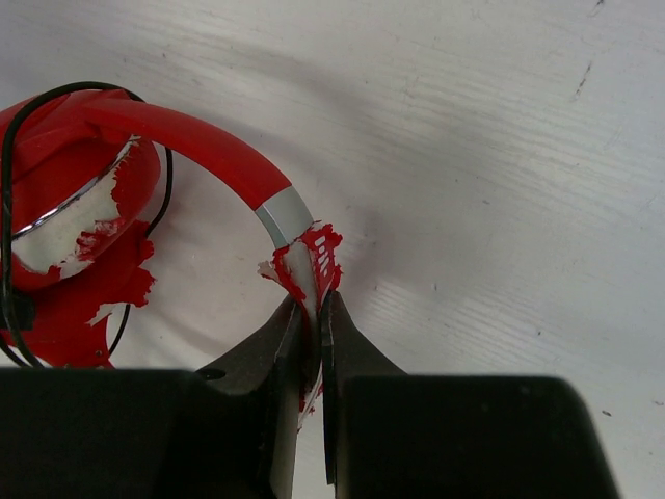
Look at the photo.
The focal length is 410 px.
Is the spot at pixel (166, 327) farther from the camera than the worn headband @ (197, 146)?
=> yes
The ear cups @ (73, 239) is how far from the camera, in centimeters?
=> 14.1 cm
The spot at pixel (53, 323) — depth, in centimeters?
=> 16.5 cm
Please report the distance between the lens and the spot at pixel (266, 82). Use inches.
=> 7.9 in
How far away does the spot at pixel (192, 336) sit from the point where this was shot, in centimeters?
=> 25.2 cm
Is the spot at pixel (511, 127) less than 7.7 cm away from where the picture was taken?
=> no
